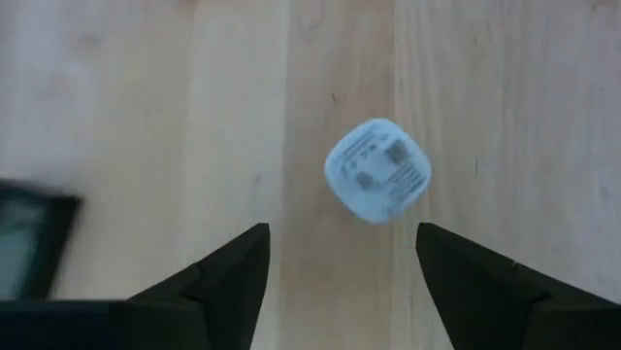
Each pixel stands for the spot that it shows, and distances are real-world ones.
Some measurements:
What's the straight distance from point (159, 75) over to point (429, 258)? Say it as you would aloud. -> fourteen centimetres
depth of point (429, 258)
Say it as you would aloud. -> ten centimetres
Which object lies further away from the lens, point (445, 195) or point (149, 34)? -> point (149, 34)
What depth does the camera see point (159, 75) at? Say it as you would aloud. -> fifteen centimetres
Is point (315, 239) less than 20 centimetres from the camera? -> yep
What distance is point (163, 63) from the camera at? Say it as you would aloud. -> fifteen centimetres
From this vantage point, how far off is point (240, 133)? Say it as you would aloud. -> fourteen centimetres
